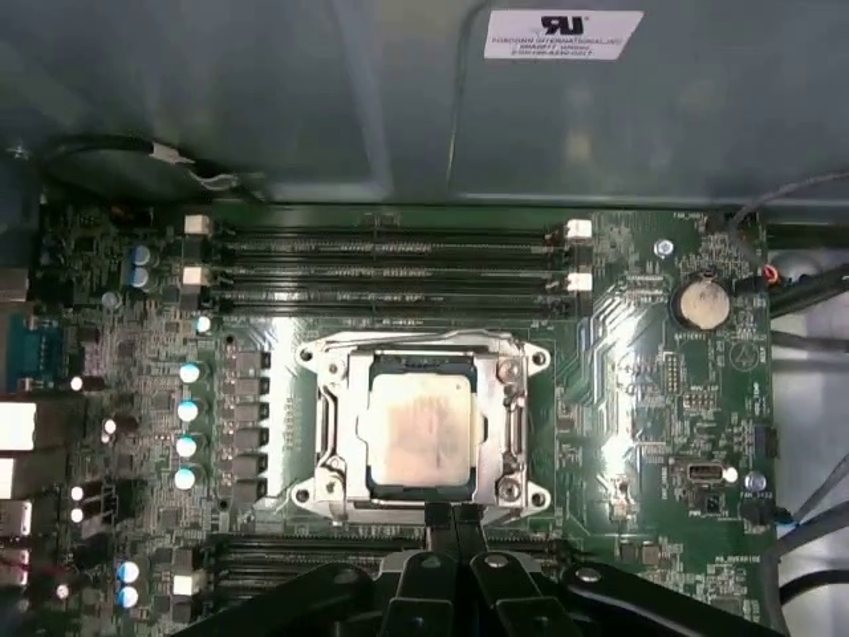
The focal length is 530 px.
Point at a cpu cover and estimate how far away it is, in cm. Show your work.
Location: (511, 422)
Opposite edges: (416, 333), (420, 510)
Span in pixels = √((420 - 416)² + (510 - 333)²) = 177 px
Actual span ≈ 6.8 cm
Depth = focal length · actual span / span in pixels = 530 · 6.8 / 177 = 20.4 cm
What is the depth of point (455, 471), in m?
0.202
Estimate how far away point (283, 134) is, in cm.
16.6
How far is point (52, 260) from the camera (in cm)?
21.3
